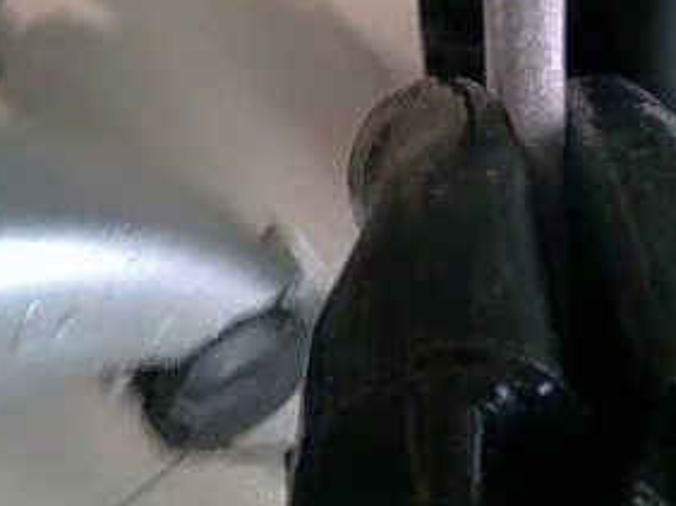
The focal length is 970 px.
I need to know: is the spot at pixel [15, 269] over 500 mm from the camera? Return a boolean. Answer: false
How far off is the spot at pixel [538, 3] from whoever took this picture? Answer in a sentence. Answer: Measured from the camera, the spot at pixel [538, 3] is 76 mm away.
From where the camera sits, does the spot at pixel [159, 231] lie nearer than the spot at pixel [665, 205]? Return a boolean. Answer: false
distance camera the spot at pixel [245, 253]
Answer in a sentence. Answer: The distance from the camera to the spot at pixel [245, 253] is 383 mm.
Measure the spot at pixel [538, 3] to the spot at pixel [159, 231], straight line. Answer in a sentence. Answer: The spot at pixel [159, 231] lies at a distance from the spot at pixel [538, 3] of about 269 mm.
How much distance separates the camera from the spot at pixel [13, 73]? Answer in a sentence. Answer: The spot at pixel [13, 73] lies at roughly 961 mm from the camera.
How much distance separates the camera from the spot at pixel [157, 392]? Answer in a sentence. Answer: The camera is separated from the spot at pixel [157, 392] by 405 mm.
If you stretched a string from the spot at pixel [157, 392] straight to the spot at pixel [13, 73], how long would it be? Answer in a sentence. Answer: Between the spot at pixel [157, 392] and the spot at pixel [13, 73], the distance is 647 mm.
